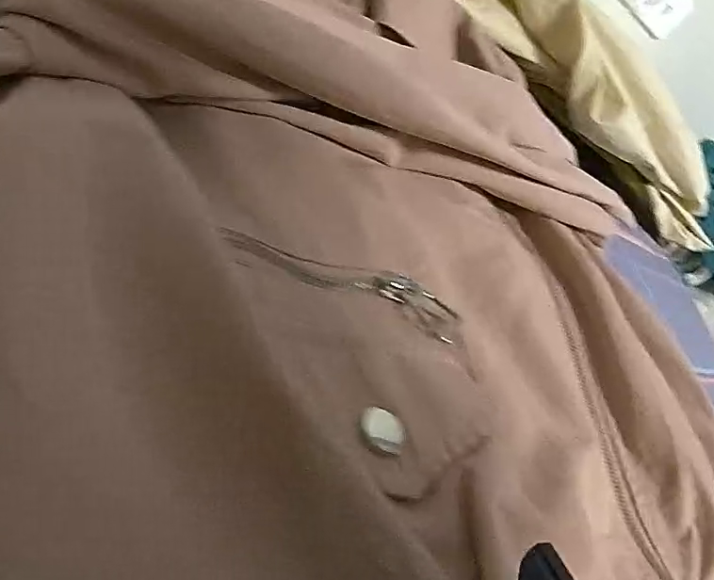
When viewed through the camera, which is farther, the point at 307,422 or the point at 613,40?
the point at 613,40

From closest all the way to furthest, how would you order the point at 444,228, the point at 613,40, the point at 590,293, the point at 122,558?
the point at 122,558, the point at 444,228, the point at 590,293, the point at 613,40

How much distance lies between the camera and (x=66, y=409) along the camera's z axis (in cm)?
10.3

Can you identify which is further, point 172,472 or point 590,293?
point 590,293

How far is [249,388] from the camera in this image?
0.123 m

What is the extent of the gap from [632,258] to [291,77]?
0.415m

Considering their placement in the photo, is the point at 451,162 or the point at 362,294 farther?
the point at 451,162

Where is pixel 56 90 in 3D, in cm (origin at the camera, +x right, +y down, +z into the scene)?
(-8.9, -6.5, 15.3)

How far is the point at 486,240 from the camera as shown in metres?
0.262

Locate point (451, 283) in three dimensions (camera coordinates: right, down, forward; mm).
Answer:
(37, -3, 227)

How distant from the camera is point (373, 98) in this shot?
0.228 meters

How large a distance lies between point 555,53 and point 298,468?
19.30 inches

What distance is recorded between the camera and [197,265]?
134 mm

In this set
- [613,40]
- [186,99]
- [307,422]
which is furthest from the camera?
[613,40]

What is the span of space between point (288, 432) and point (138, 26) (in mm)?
142

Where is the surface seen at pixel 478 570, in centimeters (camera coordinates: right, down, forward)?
(3.6, 7.8, 14.8)

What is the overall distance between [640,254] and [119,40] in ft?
1.700

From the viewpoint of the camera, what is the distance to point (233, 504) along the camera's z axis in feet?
0.361

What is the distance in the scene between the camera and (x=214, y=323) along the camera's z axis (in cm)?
12.8

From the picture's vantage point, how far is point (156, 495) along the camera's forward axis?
102 millimetres

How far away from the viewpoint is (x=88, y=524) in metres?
0.092

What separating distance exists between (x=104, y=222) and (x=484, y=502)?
0.429ft

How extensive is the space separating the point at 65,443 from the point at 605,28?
56.2 centimetres
